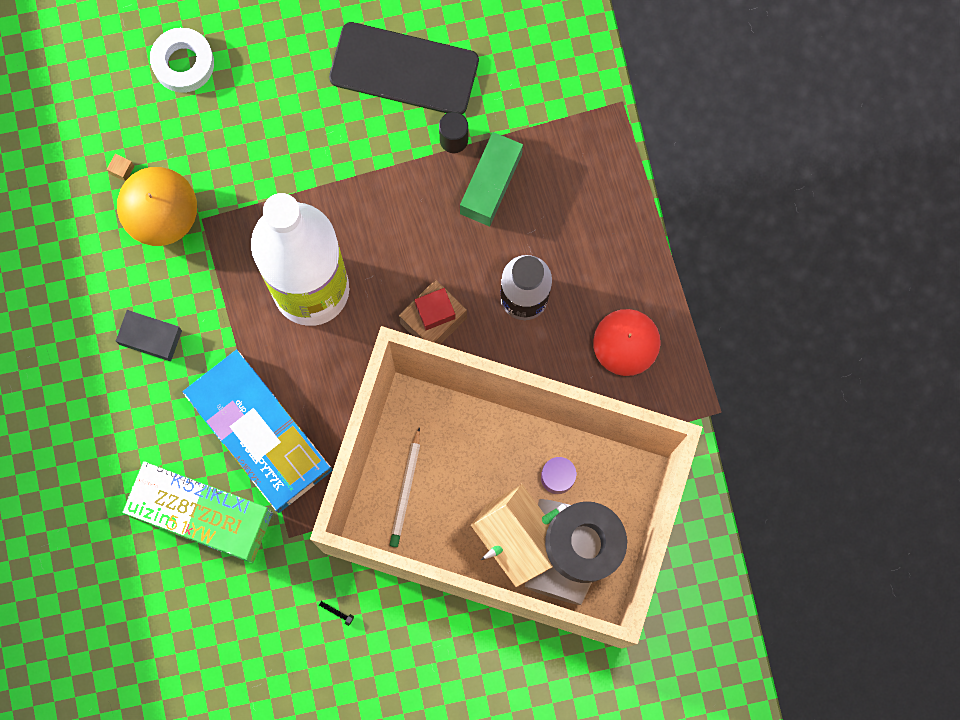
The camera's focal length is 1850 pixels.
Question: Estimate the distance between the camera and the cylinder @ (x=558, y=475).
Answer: 1.77 m

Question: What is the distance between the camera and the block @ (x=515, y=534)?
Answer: 1.67 m

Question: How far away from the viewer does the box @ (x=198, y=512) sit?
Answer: 1.74 m

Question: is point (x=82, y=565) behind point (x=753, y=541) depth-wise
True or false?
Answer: false

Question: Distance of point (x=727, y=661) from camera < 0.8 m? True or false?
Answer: false

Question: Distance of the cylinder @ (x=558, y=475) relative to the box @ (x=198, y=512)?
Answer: 0.34 m

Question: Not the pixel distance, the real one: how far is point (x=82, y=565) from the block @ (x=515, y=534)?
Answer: 0.43 m

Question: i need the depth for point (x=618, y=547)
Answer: 1.67 m

